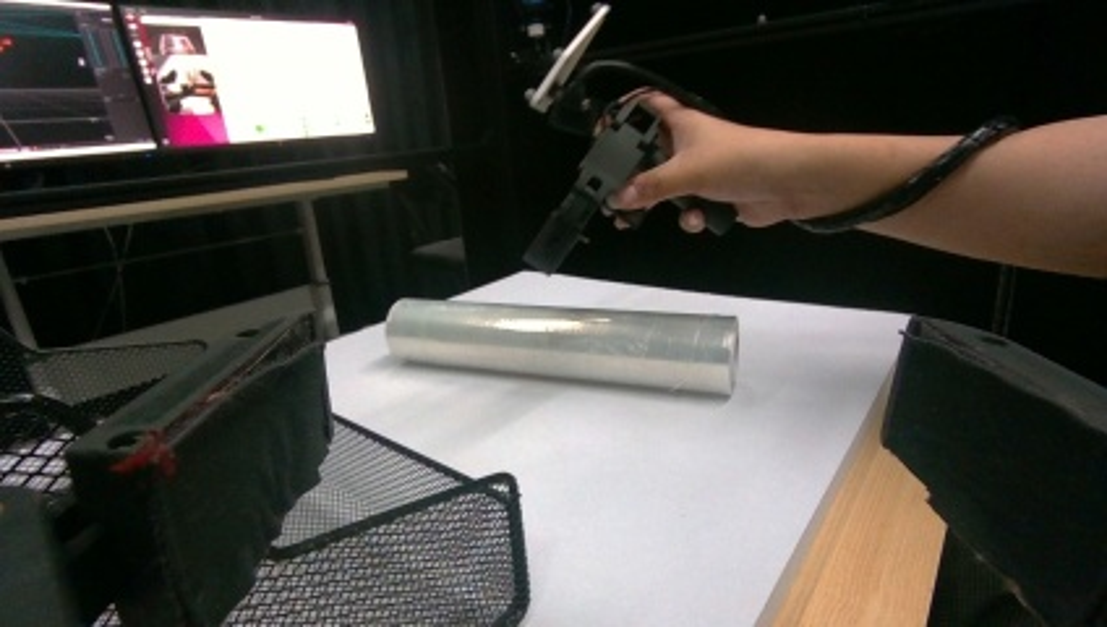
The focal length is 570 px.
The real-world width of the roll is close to 2.2 inches.
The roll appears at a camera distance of 16.7 inches.
